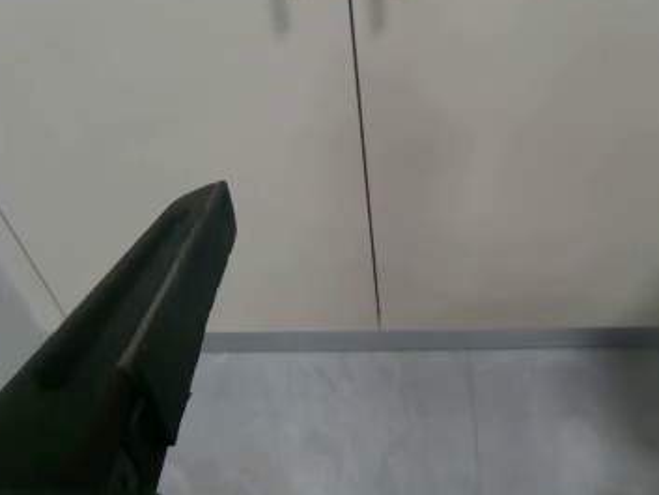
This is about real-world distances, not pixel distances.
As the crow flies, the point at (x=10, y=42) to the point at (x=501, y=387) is 633 mm.
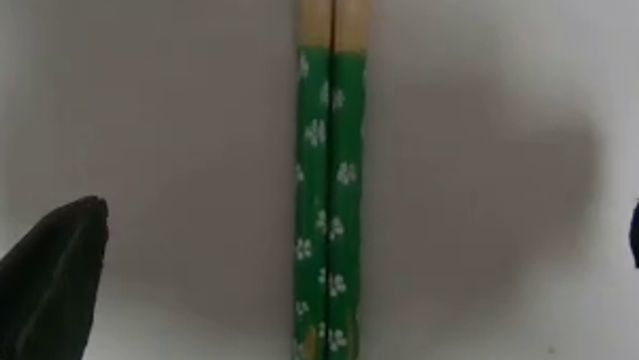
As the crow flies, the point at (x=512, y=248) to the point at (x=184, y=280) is 72 mm.
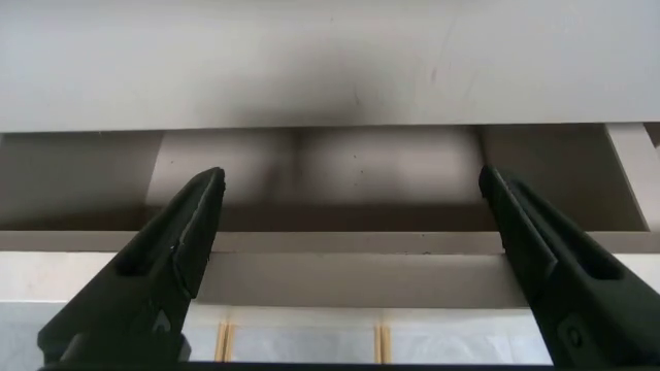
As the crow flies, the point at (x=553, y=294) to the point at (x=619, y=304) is 16 mm.
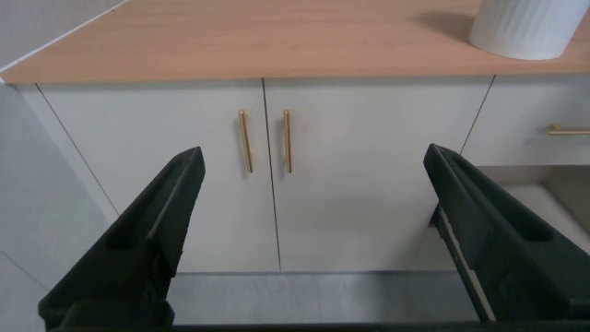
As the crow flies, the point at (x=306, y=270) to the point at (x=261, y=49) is 614 mm.
